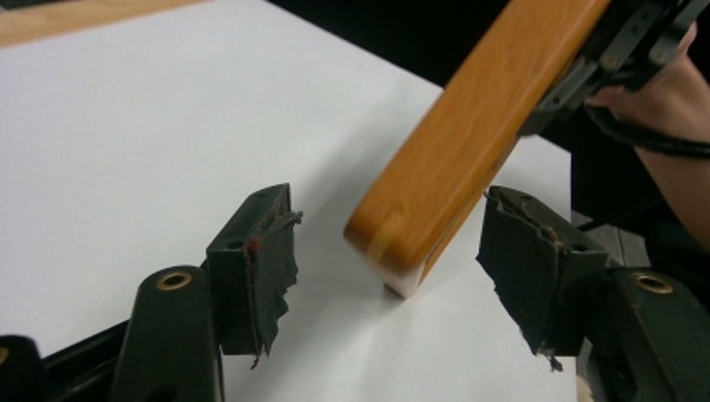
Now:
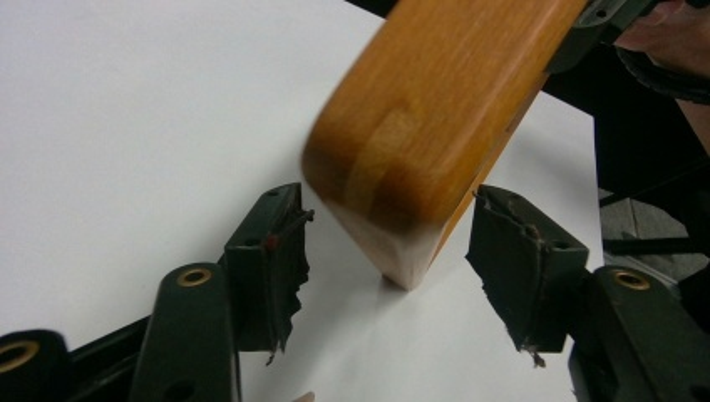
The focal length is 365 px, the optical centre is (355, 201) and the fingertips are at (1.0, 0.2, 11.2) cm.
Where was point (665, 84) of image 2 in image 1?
[624, 132]
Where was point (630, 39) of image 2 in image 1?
[597, 98]
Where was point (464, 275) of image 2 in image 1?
[467, 278]
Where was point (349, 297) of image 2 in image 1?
[345, 300]
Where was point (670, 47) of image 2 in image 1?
[627, 104]
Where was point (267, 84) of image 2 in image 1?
[282, 119]
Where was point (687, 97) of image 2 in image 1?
[641, 145]
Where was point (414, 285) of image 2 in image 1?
[410, 294]
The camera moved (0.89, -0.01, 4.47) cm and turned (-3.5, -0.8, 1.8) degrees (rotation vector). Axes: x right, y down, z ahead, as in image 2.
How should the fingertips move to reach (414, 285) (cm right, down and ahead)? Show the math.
Same point in image 1: (410, 294)
Lens distortion: small
Corrected for the turn = (410, 294) rotated by (3.5, 0.8, -1.8) degrees = (417, 269)
Disparity in y = 269 − 285 = -16 px
Pixels from centre = 269 − 201 = 68 px
Depth = (focal length × move down − pixels from centre × move ahead) / disparity = (365 × (-0.01) − 68 × 4.47) / (-16) = (-3.65 − 303.96) / (-16) = -307.61 / (-16) = 19.2 cm
Right of the camera = (x − centre x) × depth / focal length = (414 − 355) × 19.2 / 365 = 3.1 cm
Down from the camera = (y − centre y) × depth / focal length = (285 − 201) × 19.2 / 365 = 4.4 cm
Offset = (right, down, depth) − fingertips = (3.1, 4.4, 19.2) − (1.0, 0.2, 11.2) = (2.1, 4.2, 8.0) cm
Between the fingers? no
